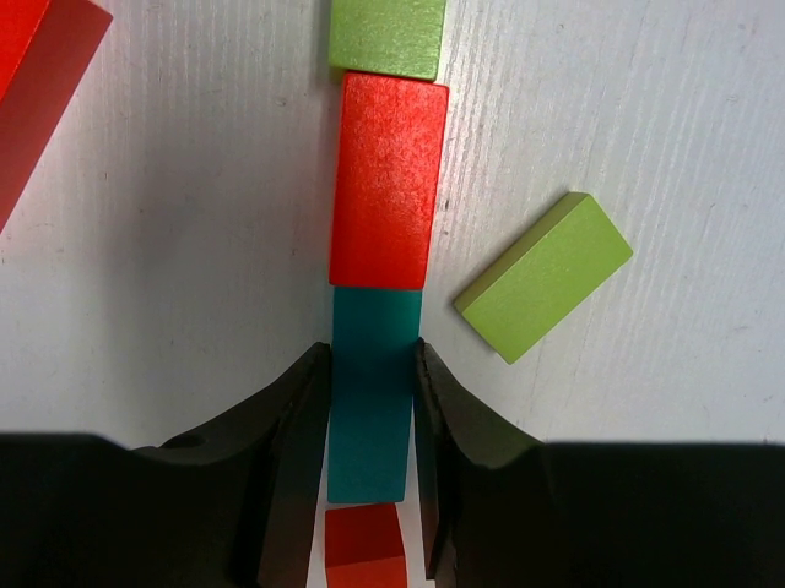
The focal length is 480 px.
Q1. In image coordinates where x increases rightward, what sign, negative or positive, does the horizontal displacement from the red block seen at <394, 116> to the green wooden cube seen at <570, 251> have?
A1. Positive

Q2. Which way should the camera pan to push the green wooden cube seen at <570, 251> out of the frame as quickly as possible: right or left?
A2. Left

